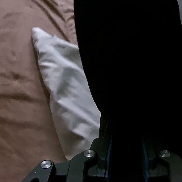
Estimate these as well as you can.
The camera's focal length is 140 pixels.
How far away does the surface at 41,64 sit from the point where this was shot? 0.287 metres
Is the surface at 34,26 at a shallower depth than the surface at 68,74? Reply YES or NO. NO
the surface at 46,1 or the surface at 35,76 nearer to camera the surface at 35,76
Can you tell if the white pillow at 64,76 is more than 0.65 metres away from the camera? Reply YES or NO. NO
